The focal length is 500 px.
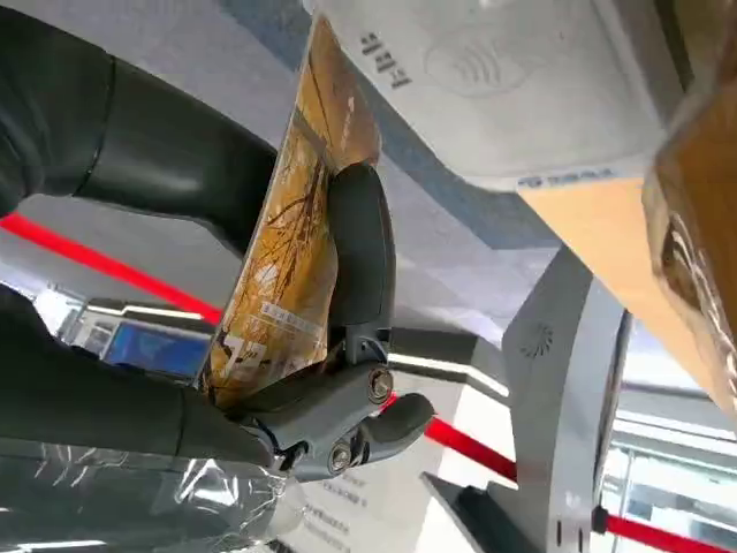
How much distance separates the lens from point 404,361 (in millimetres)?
3749

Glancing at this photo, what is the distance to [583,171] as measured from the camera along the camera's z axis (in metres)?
0.195

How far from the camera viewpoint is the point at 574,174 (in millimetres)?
198

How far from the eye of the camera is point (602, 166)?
0.623 feet

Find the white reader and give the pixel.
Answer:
(498, 86)

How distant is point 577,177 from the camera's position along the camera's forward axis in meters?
0.200
